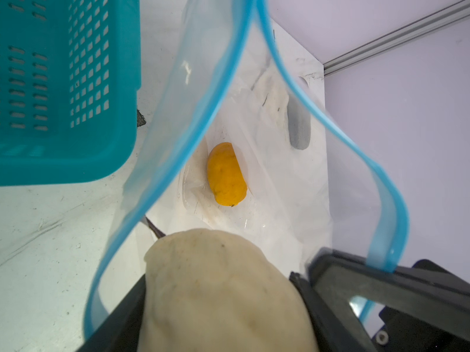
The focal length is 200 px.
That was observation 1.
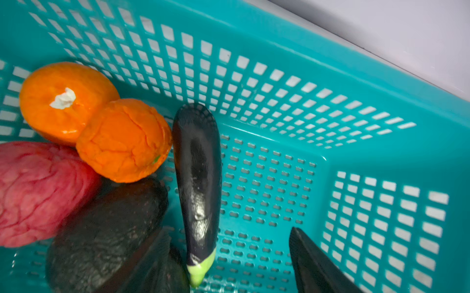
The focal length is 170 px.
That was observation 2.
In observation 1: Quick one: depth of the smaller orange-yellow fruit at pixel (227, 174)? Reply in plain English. 26.7 centimetres, roughly.
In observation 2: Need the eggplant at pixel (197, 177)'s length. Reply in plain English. 14.5 centimetres end to end.
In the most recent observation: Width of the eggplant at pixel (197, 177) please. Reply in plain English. roughly 3.5 centimetres
